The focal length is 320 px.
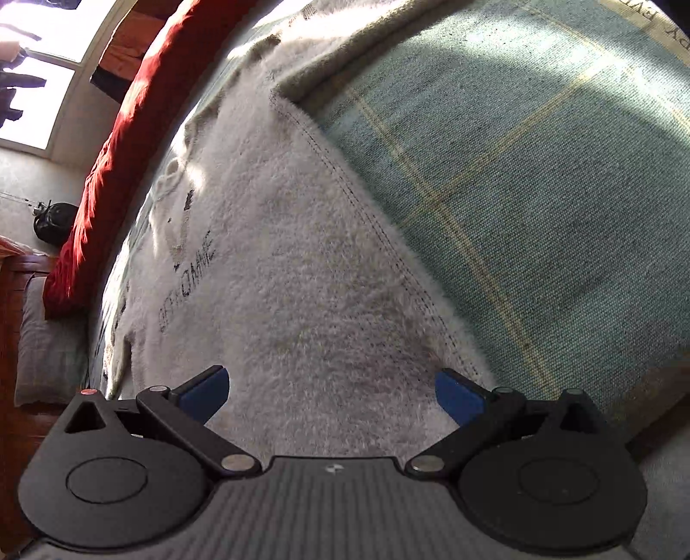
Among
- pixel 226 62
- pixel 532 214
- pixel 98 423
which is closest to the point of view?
pixel 98 423

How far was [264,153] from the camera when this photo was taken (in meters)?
0.254

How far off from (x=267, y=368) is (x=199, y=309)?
0.120m

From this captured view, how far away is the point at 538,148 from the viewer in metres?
0.126

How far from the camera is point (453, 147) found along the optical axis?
157 mm

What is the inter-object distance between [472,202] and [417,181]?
35 mm

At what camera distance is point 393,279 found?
0.154 m

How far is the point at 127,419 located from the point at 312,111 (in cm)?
25.1

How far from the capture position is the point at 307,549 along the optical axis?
0.036 m

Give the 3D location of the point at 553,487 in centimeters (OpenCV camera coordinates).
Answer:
(4.1, 3.6, 4.1)

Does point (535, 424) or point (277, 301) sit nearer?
point (535, 424)

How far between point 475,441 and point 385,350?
0.095 metres

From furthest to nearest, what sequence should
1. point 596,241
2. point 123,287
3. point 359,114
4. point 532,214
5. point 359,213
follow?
point 123,287 → point 359,114 → point 359,213 → point 532,214 → point 596,241

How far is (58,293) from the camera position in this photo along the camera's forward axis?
98.1 centimetres

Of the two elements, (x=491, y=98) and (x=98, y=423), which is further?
(x=491, y=98)

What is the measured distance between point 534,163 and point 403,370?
0.124 m

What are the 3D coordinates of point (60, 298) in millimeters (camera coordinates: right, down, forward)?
(-1126, 10, 966)

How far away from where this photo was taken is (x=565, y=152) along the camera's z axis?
4.58 inches

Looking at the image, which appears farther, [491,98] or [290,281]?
[290,281]

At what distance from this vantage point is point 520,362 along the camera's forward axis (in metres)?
0.124

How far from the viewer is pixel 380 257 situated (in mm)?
160

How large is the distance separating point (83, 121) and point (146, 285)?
237.9cm

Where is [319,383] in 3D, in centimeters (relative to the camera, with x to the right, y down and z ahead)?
(-0.8, 5.0, 18.2)
